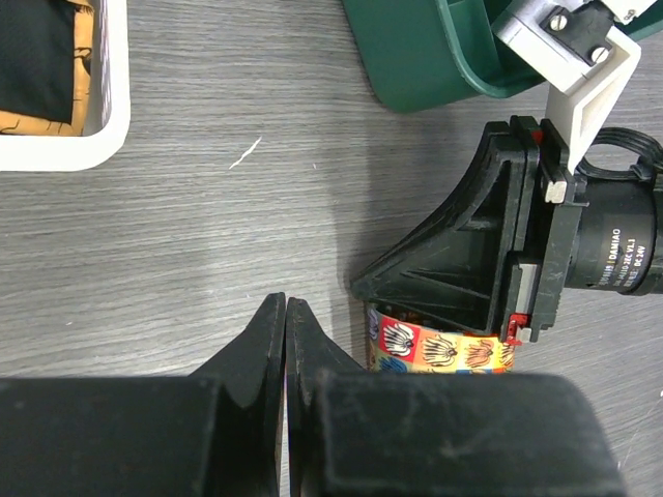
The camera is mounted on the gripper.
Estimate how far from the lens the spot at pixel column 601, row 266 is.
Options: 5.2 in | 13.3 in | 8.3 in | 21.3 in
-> 8.3 in
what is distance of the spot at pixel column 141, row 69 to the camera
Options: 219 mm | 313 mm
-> 219 mm
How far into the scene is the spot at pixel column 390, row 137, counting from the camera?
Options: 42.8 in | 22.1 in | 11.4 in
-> 11.4 in
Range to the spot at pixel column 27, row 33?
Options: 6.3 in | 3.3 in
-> 6.3 in
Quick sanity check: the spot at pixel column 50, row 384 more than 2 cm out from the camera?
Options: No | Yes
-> Yes
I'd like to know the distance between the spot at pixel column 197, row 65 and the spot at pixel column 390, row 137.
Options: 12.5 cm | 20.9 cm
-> 12.5 cm
